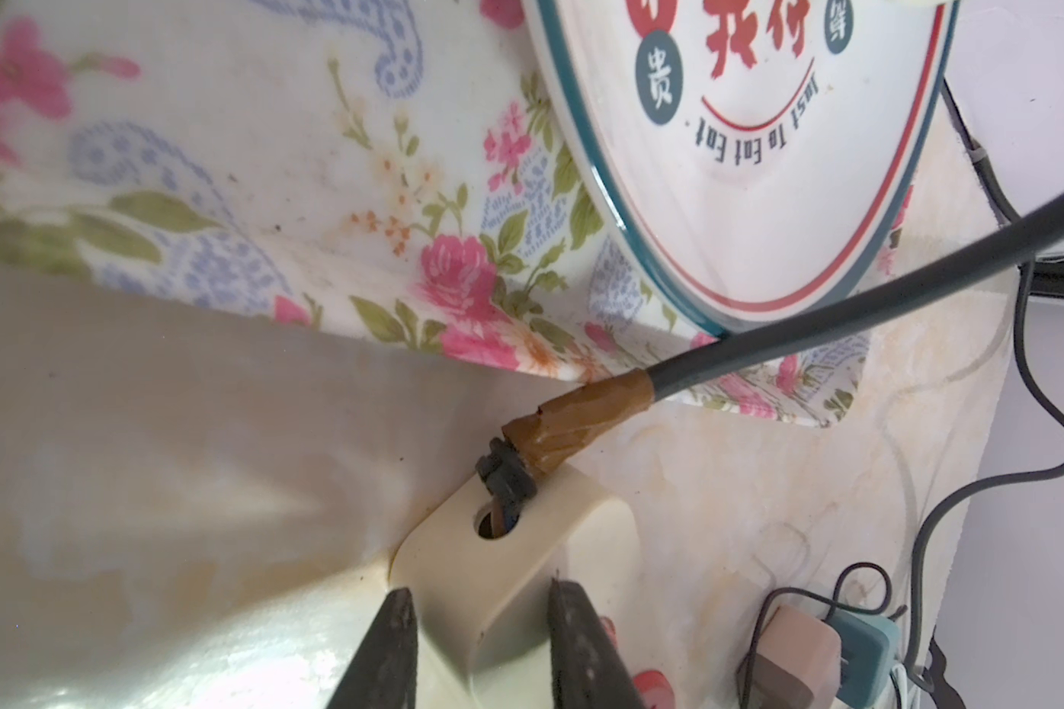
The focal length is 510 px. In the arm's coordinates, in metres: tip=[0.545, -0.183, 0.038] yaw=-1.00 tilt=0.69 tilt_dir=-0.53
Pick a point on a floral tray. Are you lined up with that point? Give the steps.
Floral tray: pixel (213, 91)
Where the gripper would land, going straight down: (474, 623)
Gap right in the picture ≈ -0.035 m
Gap up in the picture ≈ 0.086 m
Picture right, in the arm's axes = (cos(yaw), sin(yaw)) = (cos(-1.00), sin(-1.00)) = (0.540, -0.841)
Picture up, in the arm's axes = (-sin(yaw), cos(yaw)) = (0.841, 0.540)
Move = gap right × picture right + gap up × picture up = -0.035 × (0.540, -0.841) + 0.086 × (0.841, 0.540) = (0.053, 0.076) m
Target = tip + move = (0.545, -0.183) + (0.053, 0.076) = (0.598, -0.107) m
Distance to move = √(0.053² + 0.076²) = 0.093 m
Lined up (within 0.02 m)? 0.093 ≥ 0.02, so no
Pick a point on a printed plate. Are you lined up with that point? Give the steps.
Printed plate: pixel (751, 129)
Where the gripper would land, going straight down: (474, 623)
Gap right in the picture ≈ 0.105 m
Gap up in the picture ≈ 0.094 m
Picture right, in the arm's axes = (cos(yaw), sin(yaw)) = (cos(-1.00), sin(-1.00)) = (0.540, -0.841)
Picture up, in the arm's axes = (-sin(yaw), cos(yaw)) = (0.841, 0.540)
Move = gap right × picture right + gap up × picture up = 0.105 × (0.540, -0.841) + 0.094 × (0.841, 0.540) = (0.136, -0.038) m
Target = tip + move = (0.545, -0.183) + (0.136, -0.038) = (0.681, -0.221) m
Distance to move = √(0.136² + (-0.038)²) = 0.141 m
Lined up (within 0.02 m)? 0.141 ≥ 0.02, so no
